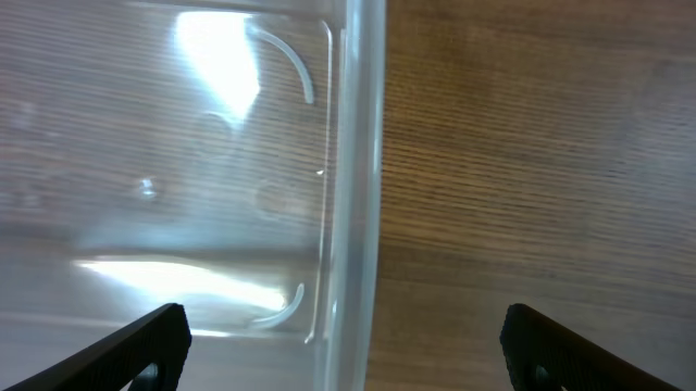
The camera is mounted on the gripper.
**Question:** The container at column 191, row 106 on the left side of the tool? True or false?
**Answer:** True

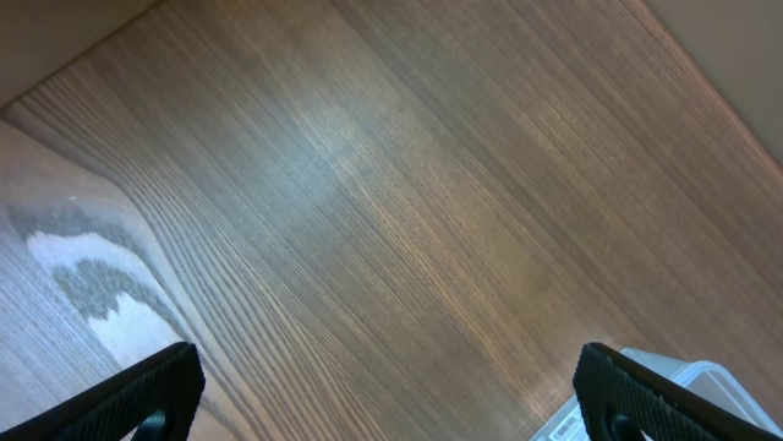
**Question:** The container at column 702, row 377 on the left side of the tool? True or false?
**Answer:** False

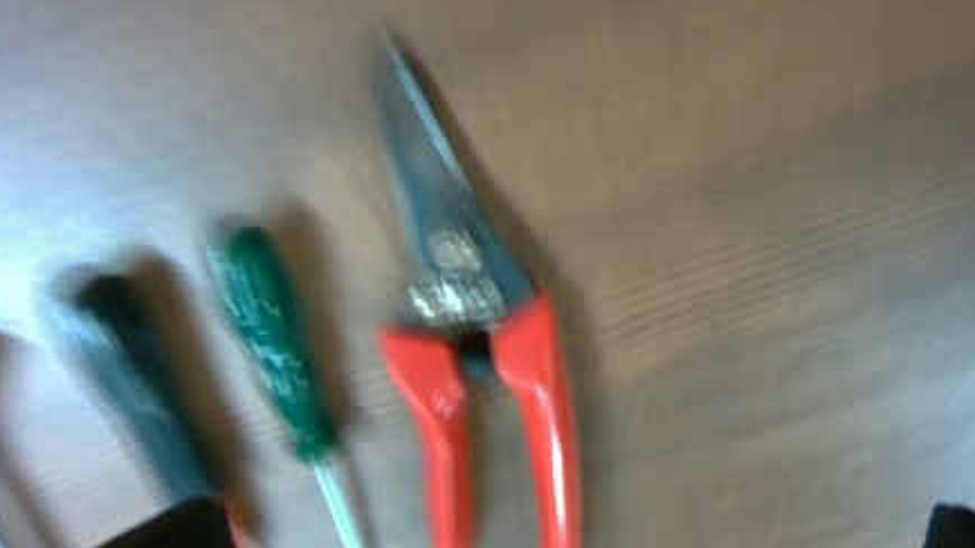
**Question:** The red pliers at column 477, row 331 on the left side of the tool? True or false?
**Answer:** True

